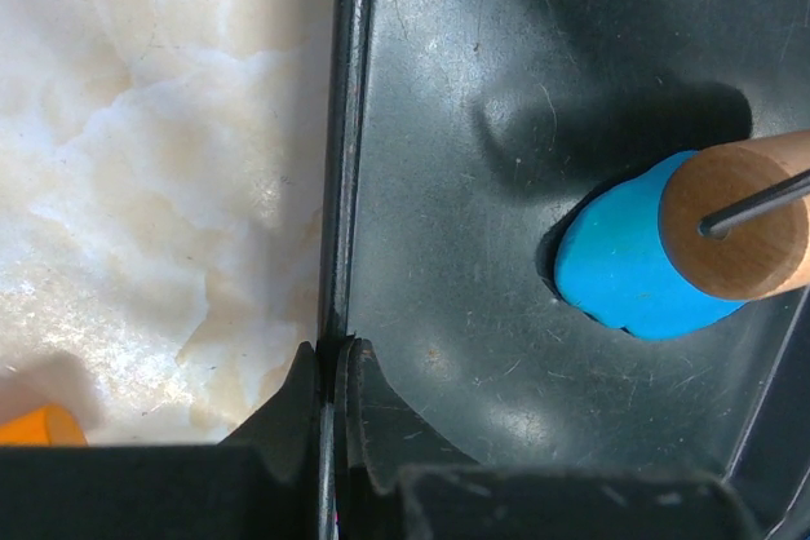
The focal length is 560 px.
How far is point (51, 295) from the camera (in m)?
0.138
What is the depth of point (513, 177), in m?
0.166
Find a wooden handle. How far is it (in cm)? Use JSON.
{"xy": [804, 243], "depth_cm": 12.2}
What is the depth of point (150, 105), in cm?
12.9
